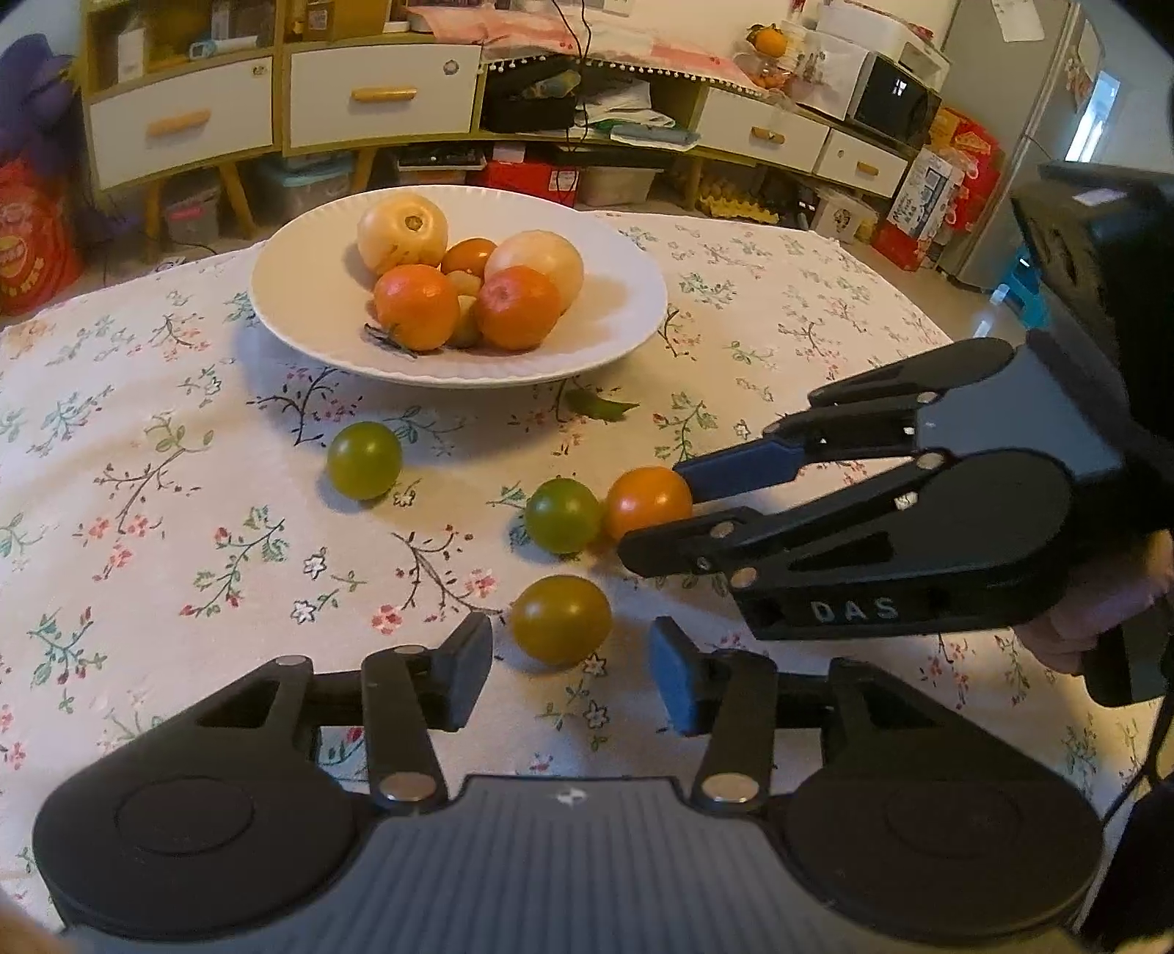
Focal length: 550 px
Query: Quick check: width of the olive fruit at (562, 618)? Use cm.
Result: 3.1 centimeters.
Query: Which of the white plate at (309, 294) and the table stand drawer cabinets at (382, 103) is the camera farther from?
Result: The table stand drawer cabinets.
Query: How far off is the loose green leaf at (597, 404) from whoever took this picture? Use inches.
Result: 10.2 inches.
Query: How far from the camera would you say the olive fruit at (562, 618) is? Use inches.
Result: 6.3 inches.
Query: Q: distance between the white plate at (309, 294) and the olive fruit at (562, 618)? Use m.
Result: 0.195 meters.
